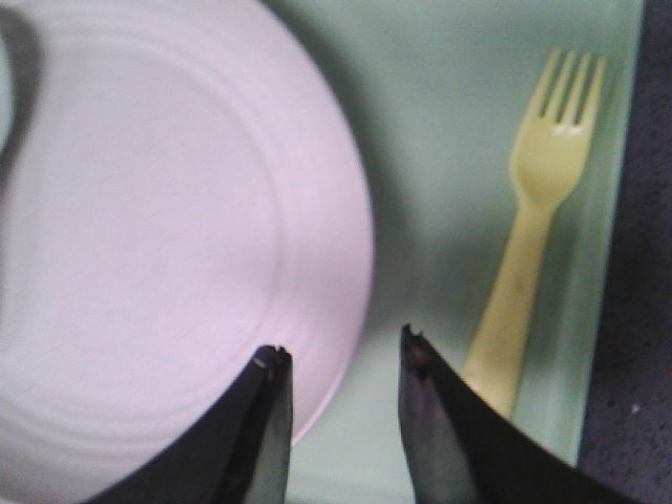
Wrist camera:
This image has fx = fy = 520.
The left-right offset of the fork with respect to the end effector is three inches to the right.
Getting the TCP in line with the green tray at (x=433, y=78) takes one inch to the right and two inches up.
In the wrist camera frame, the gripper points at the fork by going up.
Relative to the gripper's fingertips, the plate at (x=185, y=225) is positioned three inches to the left, zero inches up and four inches forward.
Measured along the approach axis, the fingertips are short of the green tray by five inches.
